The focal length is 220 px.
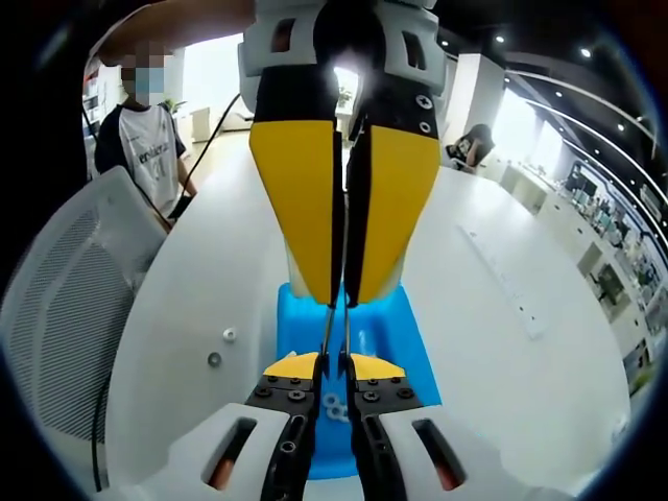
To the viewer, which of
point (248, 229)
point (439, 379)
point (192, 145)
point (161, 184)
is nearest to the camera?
point (439, 379)

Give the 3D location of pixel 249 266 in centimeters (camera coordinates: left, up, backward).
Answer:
(11.5, -1.6, -27.4)

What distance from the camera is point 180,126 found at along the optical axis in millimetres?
2137

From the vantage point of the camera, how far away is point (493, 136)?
5.001 ft

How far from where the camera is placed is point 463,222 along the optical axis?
45.0 centimetres

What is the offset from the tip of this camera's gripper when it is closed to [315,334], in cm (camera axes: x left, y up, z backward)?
(2.6, -2.0, -9.0)

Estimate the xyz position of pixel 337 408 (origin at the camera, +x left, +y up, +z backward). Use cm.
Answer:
(0.0, -13.5, -15.9)

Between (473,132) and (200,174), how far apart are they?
2806 mm

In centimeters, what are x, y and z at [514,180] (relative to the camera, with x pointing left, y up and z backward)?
(-226.2, 95.9, -202.9)

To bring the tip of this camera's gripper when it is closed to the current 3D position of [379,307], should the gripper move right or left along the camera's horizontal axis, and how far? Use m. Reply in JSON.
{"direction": "right", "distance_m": 0.042}

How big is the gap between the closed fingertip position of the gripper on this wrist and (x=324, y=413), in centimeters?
8.4

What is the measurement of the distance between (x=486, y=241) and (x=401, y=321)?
1.159ft

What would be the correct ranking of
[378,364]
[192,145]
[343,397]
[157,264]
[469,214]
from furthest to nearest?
[192,145]
[469,214]
[157,264]
[343,397]
[378,364]

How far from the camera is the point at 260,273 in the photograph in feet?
0.879

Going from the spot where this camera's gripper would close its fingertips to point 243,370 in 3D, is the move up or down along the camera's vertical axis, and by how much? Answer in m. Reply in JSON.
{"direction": "down", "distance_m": 0.048}

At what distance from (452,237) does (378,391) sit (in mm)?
399

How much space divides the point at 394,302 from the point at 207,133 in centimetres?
396.8

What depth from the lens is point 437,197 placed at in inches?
20.85

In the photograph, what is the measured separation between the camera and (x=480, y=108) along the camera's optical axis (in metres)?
2.460

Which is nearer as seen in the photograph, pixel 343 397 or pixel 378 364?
pixel 378 364

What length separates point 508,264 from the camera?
361 millimetres

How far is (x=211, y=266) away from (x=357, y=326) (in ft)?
0.668

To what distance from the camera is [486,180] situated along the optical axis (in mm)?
840

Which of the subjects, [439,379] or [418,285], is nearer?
[439,379]

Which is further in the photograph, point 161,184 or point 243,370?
point 161,184

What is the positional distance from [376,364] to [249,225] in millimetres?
309

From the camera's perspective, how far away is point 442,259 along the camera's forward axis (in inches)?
13.35
